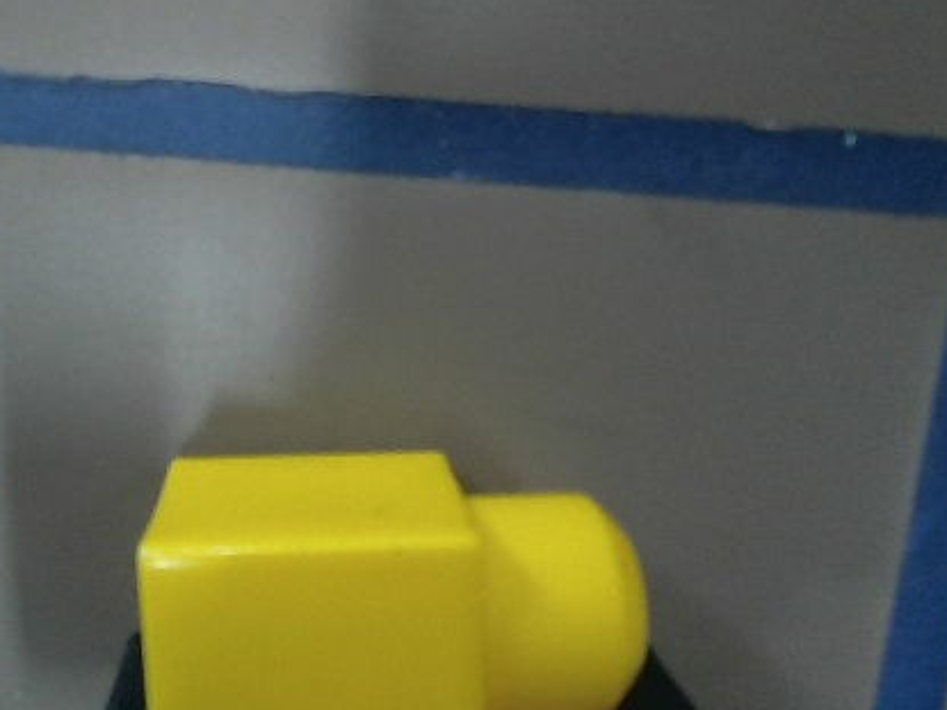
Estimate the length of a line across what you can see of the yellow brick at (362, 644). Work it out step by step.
True size ≈ 6.4 cm
Edges: (142, 644), (649, 644)
Apparent size = 649 - 142 = 507 px
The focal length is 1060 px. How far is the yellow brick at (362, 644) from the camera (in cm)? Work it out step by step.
Distance from the camera = focal length * true size / apparent size = 1060 * 6.4 / 507 = 13.4 cm
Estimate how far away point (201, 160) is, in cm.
15.8
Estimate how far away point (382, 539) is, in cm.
12.5
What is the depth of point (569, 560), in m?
0.14
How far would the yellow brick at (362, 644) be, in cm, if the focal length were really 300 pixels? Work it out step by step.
Distance from the camera = focal length * true size / apparent size = 300 * 6.4 / 507 = 3.8 cm
